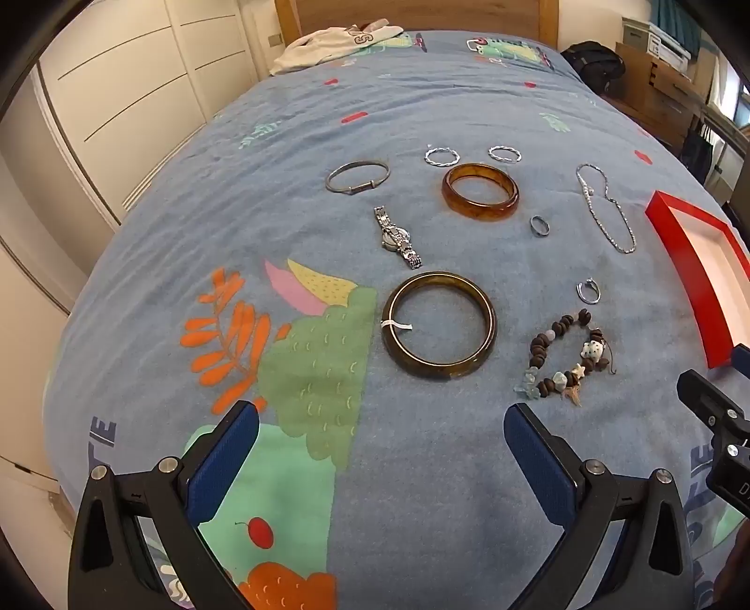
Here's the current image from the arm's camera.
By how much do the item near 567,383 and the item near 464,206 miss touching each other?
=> 4 in.
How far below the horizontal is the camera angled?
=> 57°.
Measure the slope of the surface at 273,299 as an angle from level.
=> 0°.
